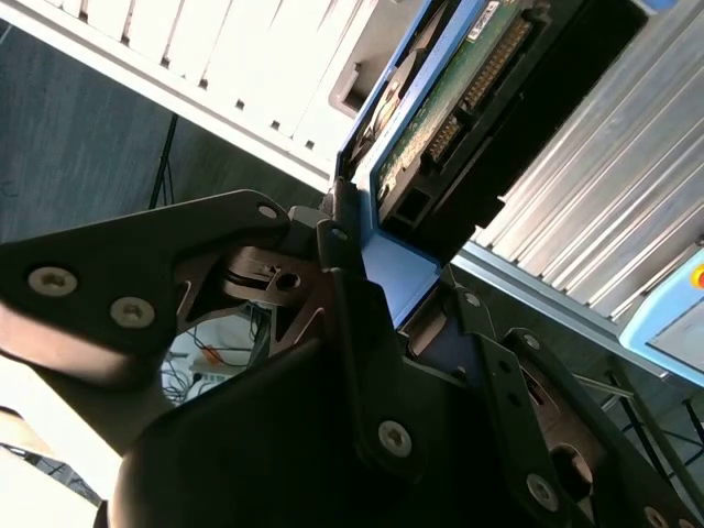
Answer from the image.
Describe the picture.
A black robot gripper is at a blue-cased object with a green circuit board, above a ribbed silver table and a dark floor.

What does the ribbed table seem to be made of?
The ribbed table seems to be made of metal, probably aluminium.

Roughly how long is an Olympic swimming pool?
50 metres

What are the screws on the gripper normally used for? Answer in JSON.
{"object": "screws", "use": "fastening parts together"}

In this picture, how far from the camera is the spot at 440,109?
12.1 centimetres.

